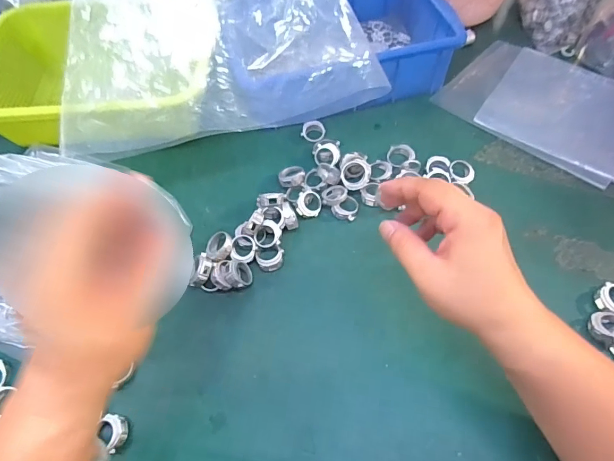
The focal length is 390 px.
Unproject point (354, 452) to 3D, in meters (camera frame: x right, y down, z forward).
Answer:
(0.034, 0.159, 0.282)

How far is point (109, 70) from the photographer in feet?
1.315

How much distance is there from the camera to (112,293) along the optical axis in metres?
0.207

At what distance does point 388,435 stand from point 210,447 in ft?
0.428

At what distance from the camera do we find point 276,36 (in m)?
0.424

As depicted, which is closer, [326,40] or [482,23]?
[326,40]

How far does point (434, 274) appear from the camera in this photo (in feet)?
0.808

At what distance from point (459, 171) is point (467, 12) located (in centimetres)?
22.6

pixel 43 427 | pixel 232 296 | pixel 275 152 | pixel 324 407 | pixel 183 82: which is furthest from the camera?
pixel 275 152

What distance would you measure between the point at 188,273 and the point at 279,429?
0.136 metres

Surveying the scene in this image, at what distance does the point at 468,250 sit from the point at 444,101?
278 mm

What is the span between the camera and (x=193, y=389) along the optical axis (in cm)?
31.4

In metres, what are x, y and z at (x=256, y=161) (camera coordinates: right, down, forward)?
(-0.056, -0.076, 0.435)

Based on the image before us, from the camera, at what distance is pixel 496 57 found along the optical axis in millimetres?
478

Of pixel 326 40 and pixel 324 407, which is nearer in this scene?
pixel 324 407

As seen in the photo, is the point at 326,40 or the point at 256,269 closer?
the point at 256,269

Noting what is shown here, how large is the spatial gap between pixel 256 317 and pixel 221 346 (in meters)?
0.037

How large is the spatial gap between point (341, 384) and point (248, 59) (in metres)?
0.325

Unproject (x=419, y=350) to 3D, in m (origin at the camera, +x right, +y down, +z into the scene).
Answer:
(0.090, 0.095, 0.314)

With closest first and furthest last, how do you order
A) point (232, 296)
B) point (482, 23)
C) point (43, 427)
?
point (43, 427) < point (232, 296) < point (482, 23)

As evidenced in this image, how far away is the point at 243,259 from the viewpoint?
359mm

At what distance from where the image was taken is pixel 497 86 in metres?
0.455

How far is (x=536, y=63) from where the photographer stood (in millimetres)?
463
